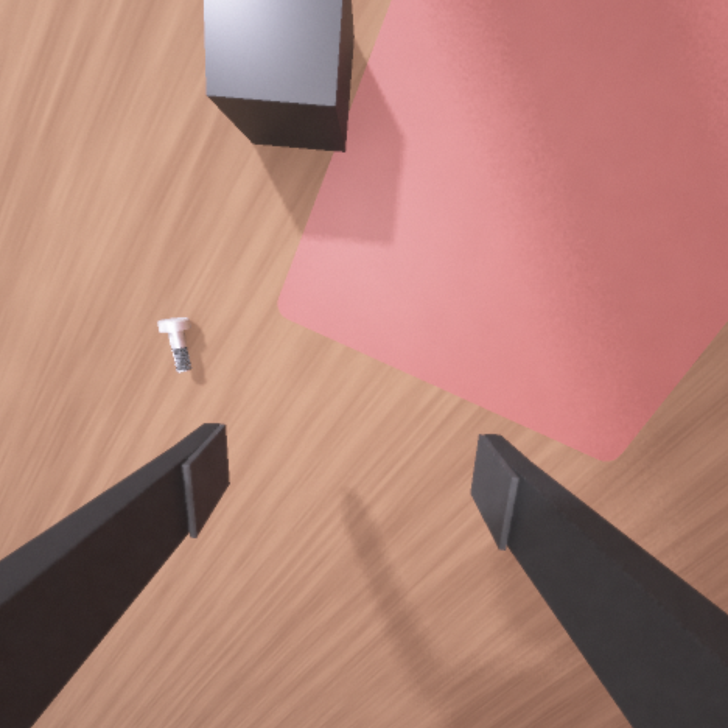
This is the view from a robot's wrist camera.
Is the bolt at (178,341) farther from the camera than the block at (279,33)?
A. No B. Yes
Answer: B. Yes
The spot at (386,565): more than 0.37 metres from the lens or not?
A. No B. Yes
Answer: A. No
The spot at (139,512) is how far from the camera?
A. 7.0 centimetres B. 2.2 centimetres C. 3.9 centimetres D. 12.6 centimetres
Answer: A. 7.0 centimetres
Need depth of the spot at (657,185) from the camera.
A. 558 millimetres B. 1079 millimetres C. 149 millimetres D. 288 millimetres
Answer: C. 149 millimetres
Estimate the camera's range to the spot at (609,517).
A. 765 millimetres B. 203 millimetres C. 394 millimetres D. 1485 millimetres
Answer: B. 203 millimetres
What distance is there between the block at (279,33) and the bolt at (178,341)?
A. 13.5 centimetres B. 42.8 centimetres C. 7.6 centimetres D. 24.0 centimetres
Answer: A. 13.5 centimetres
